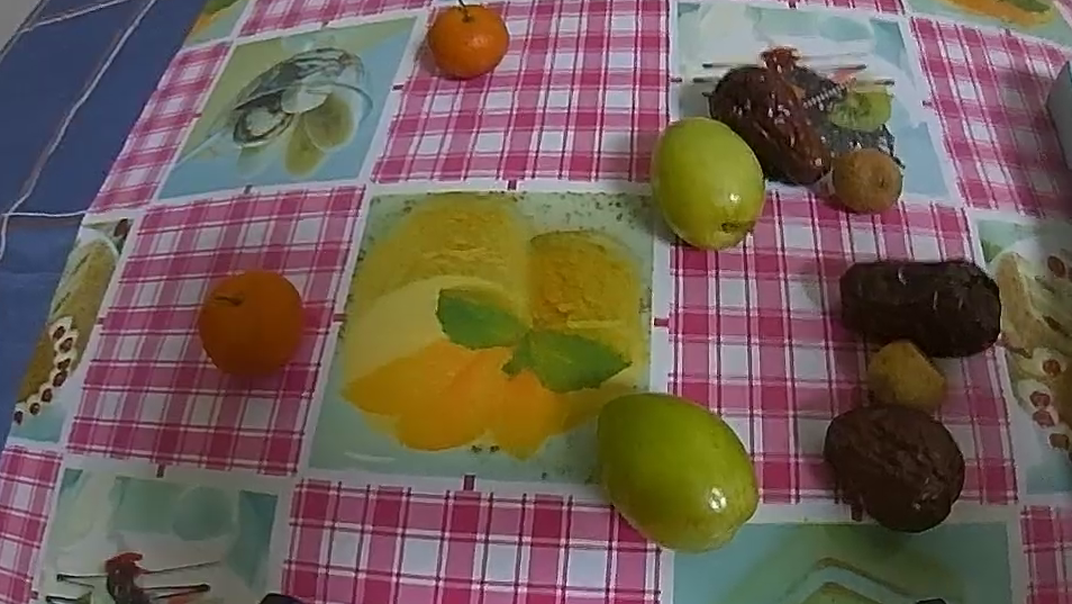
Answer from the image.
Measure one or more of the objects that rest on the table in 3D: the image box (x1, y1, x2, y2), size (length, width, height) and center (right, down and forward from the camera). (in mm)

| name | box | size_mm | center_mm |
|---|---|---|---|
| small brown fruit | [824, 406, 965, 532] | [41, 32, 26] | [104, 48, 180] |
| small brown fruit | [839, 260, 1001, 358] | [53, 23, 35] | [123, 0, 200] |
| orange fruit | [197, 270, 303, 378] | [35, 31, 32] | [-99, 9, 231] |
| green fruit | [651, 117, 765, 250] | [39, 35, 34] | [57, -38, 233] |
| small brown fruit | [832, 147, 903, 214] | [25, 21, 22] | [121, -44, 235] |

